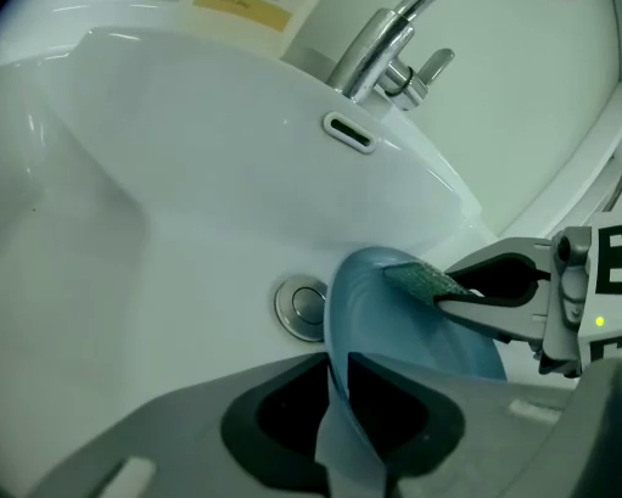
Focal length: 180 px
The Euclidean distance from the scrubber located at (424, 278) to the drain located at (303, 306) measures 10.7 cm.
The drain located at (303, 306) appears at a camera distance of 14.9 cm.
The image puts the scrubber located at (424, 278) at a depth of 14.0 cm.
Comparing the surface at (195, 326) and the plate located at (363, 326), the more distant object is the plate located at (363, 326).
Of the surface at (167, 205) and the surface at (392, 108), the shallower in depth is the surface at (167, 205).
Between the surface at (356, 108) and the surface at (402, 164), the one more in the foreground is the surface at (356, 108).
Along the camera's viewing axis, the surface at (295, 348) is 12.7 cm out.
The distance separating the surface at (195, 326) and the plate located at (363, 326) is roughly 12.0 cm.
